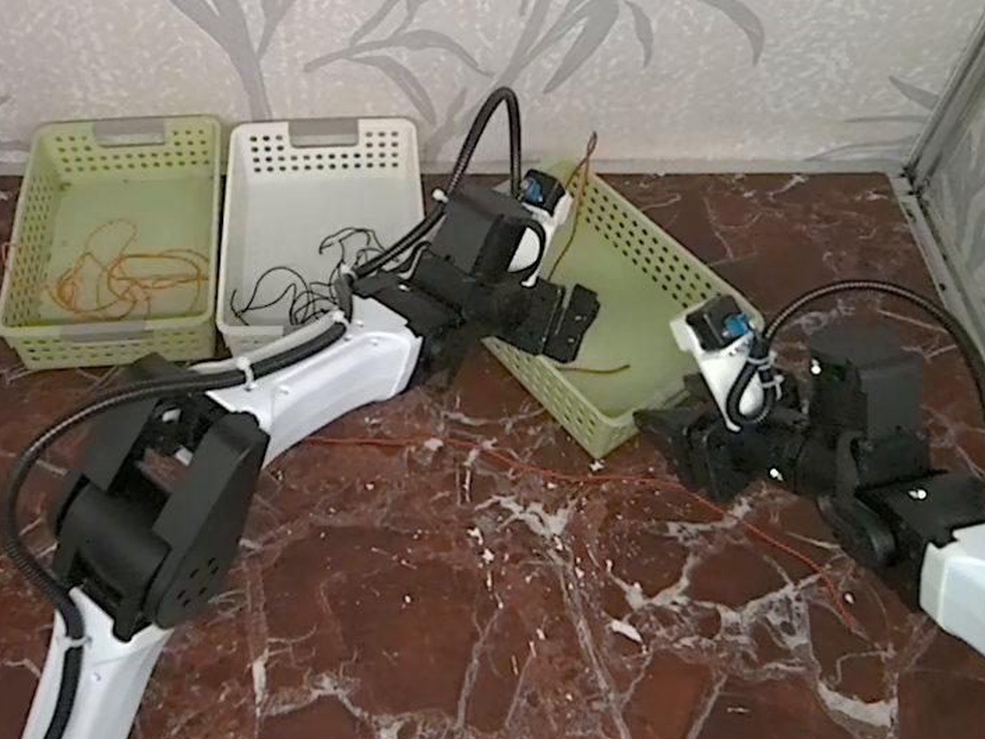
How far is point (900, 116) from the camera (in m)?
1.232
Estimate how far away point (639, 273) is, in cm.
111.7
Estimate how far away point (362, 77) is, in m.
1.178
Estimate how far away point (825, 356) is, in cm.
66.7
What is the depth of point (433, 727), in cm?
83.4
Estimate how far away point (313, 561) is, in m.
0.926
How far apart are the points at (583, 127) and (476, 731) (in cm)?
69.4
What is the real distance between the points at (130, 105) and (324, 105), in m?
0.230
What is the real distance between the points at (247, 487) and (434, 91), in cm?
72.9
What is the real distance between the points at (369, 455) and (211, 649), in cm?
22.7
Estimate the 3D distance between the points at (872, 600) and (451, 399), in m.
0.419
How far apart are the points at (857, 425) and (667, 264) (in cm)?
43.5
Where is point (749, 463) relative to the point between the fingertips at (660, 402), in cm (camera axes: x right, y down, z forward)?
3.6, 2.9, -10.9
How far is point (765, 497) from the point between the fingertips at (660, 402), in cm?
20.3
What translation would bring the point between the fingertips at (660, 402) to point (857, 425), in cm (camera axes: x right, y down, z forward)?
7.4, -1.2, -19.7
